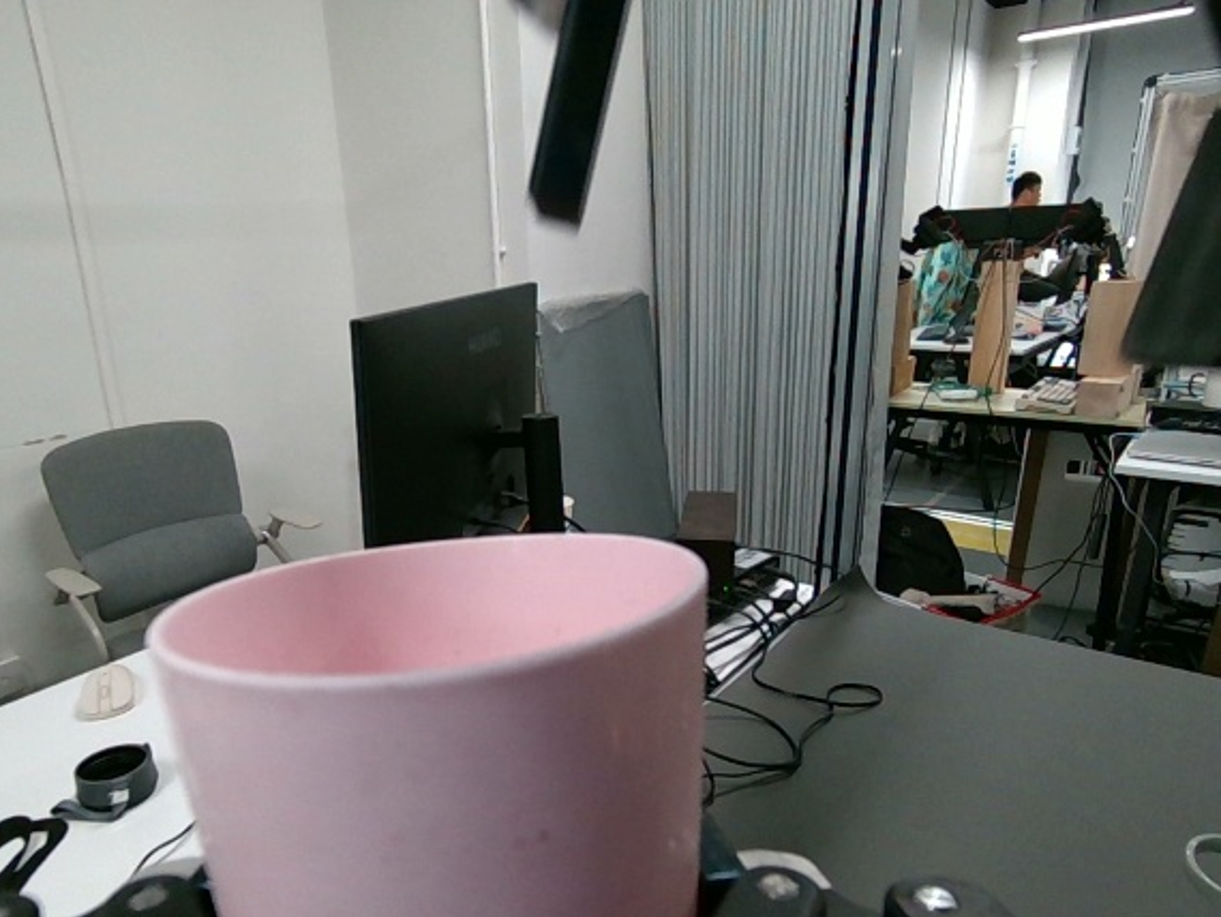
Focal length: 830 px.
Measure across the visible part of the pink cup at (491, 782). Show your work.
Physical span ≈ 5.9 cm
Edges: (189, 782), (697, 782)
Apparent span = 697 - 189 = 508 px
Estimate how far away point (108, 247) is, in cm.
205.2
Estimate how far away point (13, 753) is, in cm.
92.9
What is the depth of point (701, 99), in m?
2.30
